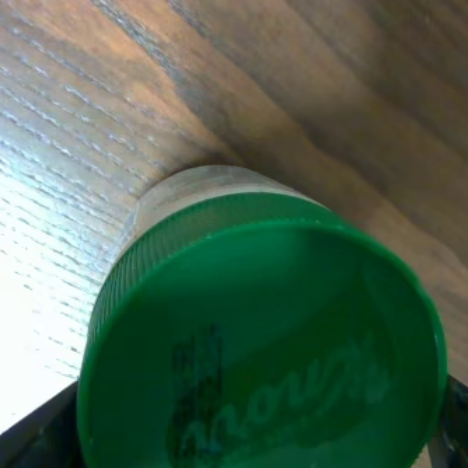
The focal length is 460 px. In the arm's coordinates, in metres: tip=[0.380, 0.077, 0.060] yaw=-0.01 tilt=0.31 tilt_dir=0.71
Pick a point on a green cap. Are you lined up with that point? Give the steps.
Green cap: pixel (265, 370)
Where the gripper would land: (252, 417)
Gap right in the image ≈ 0.000 m
Gap up in the image ≈ 0.016 m
Image right, in the arm's axes = (cos(yaw), sin(yaw)) = (cos(-0.01), sin(-0.01)) = (1.000, -0.010)
Image up, in the arm's axes = (-sin(yaw), cos(yaw)) = (0.010, 1.000)
Move = gap right * image right + gap up * image up = 0.000 * (1.000, -0.010) + 0.016 * (0.010, 1.000) = (0.000, 0.016) m
Target = tip + move = (0.380, 0.077) + (0.000, 0.016) = (0.380, 0.093) m
Length of the move = sqrt(0.000^2 + 0.016^2) = 0.016 m
Lined up (within 0.02 m)? 0.016 < 0.02, so yes
